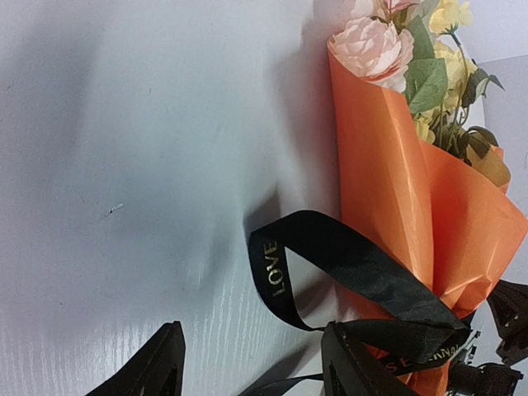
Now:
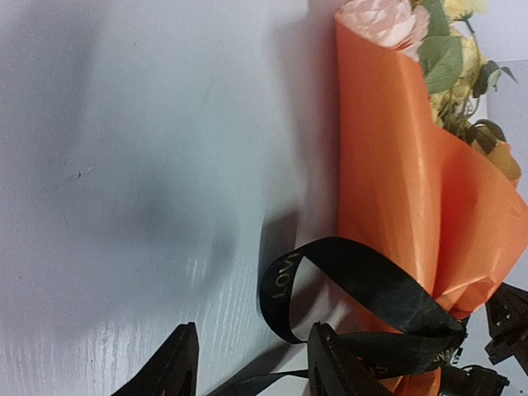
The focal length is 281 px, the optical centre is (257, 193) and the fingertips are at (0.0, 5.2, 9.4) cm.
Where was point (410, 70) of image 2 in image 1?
[395, 102]
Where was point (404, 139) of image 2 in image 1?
[393, 162]
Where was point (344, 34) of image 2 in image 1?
[337, 65]
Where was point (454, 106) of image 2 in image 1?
[445, 116]
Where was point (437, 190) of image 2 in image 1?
[427, 203]
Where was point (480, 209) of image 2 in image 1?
[471, 214]
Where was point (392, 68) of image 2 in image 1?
[379, 100]
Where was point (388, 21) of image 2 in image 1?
[376, 50]
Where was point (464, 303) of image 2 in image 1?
[465, 302]
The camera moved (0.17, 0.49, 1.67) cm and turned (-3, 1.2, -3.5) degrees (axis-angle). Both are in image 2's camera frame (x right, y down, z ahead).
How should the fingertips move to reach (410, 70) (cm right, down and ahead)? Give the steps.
In image 1: (395, 102)
Lens distortion: too large to triangulate
Depth ~ 8.6 cm
Right of the camera ~ 5.6 cm
Down from the camera ~ -4.5 cm
Offset = (right, down, depth) - fingertips = (5.6, -4.5, 8.6) - (0.0, 5.2, 9.4) = (5.6, -9.7, -0.8) cm
Between the fingers? no
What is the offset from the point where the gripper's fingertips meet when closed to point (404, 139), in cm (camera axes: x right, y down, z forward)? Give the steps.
In image 1: (393, 162)
Lens distortion: too large to triangulate
Depth ~ 9.7 cm
Right of the camera ~ 5.7 cm
Down from the camera ~ -2.1 cm
Offset = (right, down, depth) - fingertips = (5.7, -2.1, 9.7) - (0.0, 5.2, 9.4) = (5.7, -7.3, 0.3) cm
Between the fingers? no
